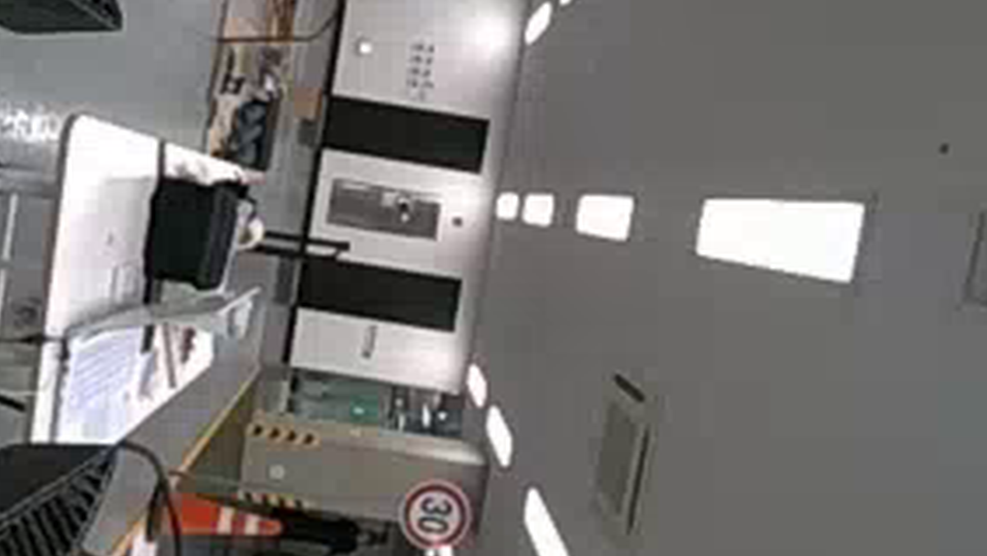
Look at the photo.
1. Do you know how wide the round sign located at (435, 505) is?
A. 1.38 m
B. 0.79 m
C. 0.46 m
C
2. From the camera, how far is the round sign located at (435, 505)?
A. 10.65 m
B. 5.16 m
B
